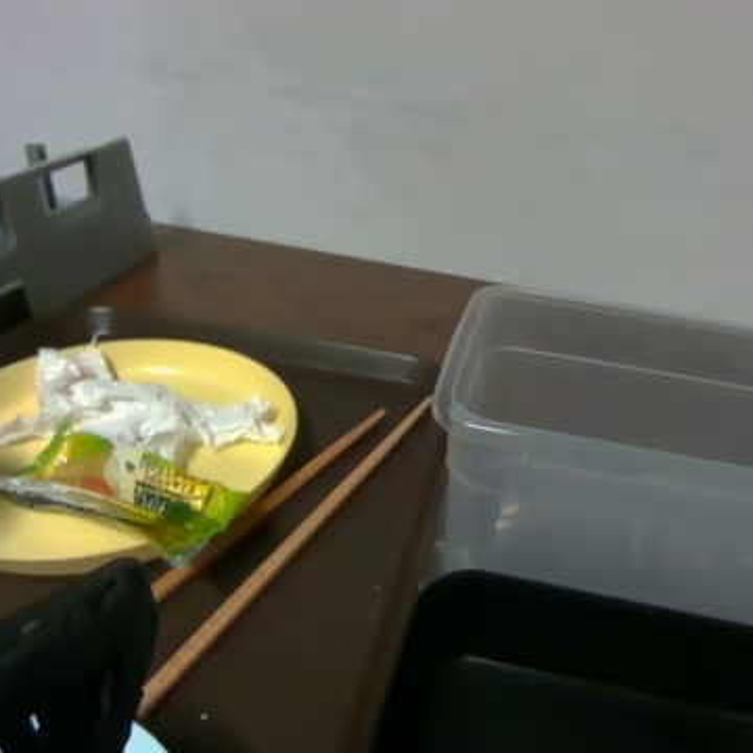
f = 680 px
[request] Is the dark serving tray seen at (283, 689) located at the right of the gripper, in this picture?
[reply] no
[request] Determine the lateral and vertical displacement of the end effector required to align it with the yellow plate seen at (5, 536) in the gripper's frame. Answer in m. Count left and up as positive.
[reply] +0.215, -0.122
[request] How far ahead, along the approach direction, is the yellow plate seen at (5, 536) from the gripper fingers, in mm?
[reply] 172
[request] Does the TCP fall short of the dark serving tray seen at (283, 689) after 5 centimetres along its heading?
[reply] yes
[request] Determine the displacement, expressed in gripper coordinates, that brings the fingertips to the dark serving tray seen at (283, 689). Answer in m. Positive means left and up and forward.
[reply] +0.074, -0.143, +0.110
